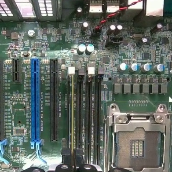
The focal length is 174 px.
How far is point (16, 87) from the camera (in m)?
0.196
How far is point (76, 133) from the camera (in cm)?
19.7
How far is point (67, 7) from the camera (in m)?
0.183
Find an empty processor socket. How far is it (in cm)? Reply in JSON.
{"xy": [137, 146], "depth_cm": 19.8}
